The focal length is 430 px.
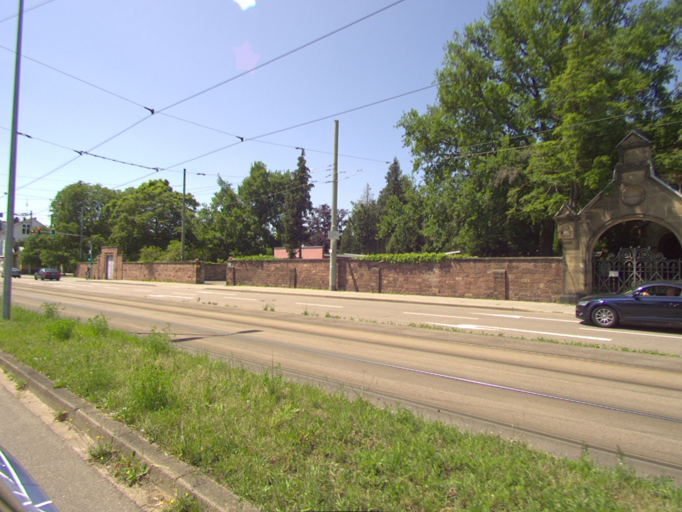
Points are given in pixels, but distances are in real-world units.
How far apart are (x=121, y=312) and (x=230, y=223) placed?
4389 centimetres

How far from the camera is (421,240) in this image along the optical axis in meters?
41.0

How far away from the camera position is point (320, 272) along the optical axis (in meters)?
27.6

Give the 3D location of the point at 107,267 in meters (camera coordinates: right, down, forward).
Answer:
(-28.44, 1.33, 52.10)

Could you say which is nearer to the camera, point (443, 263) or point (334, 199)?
point (443, 263)

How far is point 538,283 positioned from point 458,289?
380 centimetres

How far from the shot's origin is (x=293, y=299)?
21632 millimetres

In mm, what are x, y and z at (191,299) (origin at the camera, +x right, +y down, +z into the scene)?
(-7944, 2231, 22717)

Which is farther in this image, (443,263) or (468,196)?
(468,196)

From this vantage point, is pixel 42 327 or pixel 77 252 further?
pixel 77 252

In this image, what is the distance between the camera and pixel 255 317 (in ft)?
45.6

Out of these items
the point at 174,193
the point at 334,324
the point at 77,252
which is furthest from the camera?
the point at 77,252

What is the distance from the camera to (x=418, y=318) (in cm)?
1409

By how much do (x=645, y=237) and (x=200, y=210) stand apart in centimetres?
5444

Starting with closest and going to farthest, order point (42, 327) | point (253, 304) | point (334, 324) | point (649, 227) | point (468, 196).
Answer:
1. point (42, 327)
2. point (334, 324)
3. point (253, 304)
4. point (468, 196)
5. point (649, 227)

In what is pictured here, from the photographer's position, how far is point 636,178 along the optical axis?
53.2 feet

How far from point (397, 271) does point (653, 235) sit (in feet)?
73.5

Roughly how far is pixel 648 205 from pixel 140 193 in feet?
188

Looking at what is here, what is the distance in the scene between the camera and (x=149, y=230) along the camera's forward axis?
55246mm

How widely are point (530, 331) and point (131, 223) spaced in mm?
56239

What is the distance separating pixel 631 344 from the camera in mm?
8868

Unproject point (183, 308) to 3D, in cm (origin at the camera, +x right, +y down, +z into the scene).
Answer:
(-624, 202, 1698)

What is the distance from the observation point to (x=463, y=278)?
20.9m
